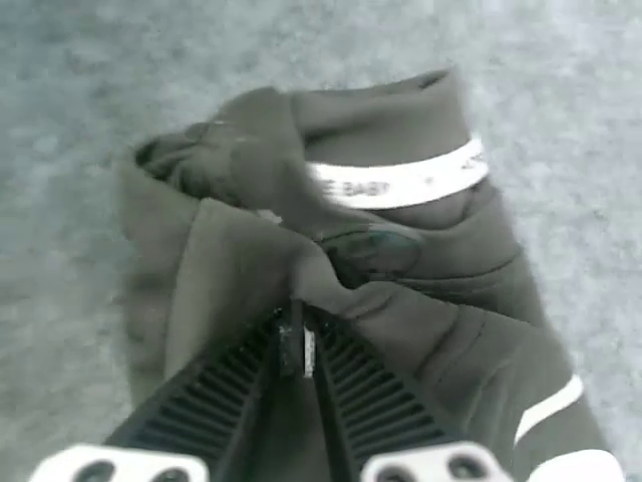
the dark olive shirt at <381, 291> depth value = 0.126 meters
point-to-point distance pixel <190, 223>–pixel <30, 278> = 0.038 meters
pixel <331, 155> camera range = 0.123 meters
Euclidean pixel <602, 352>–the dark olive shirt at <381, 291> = 0.089 meters
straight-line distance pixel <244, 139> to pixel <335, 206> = 0.030 meters
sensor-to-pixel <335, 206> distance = 0.123 meters
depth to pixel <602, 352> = 0.157 meters
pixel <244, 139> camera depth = 0.118 meters
